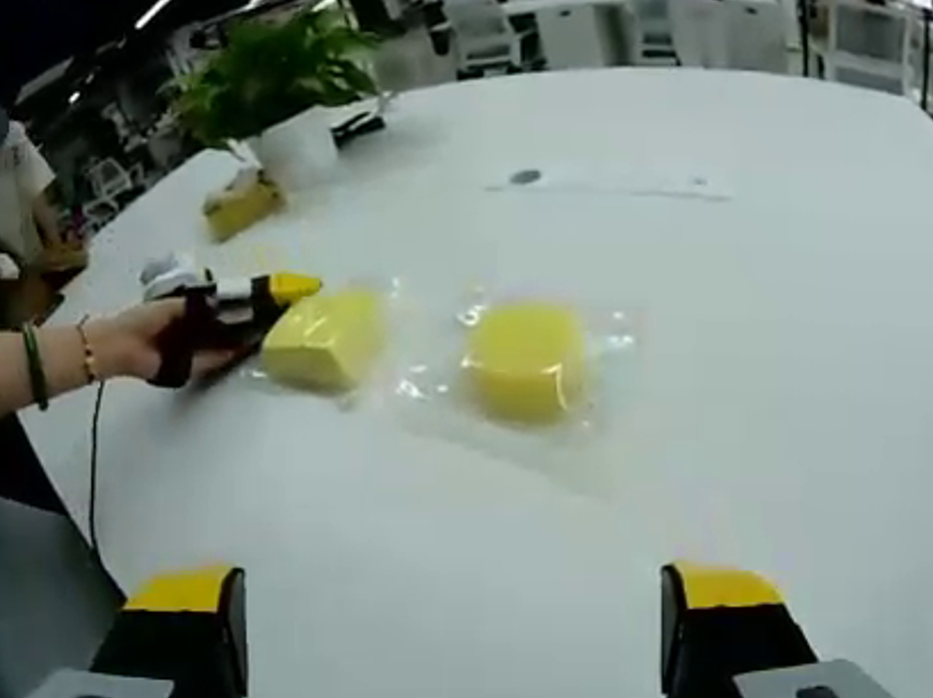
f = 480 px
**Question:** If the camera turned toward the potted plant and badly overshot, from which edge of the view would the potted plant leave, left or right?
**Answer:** right

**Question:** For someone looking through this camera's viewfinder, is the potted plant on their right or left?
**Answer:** left

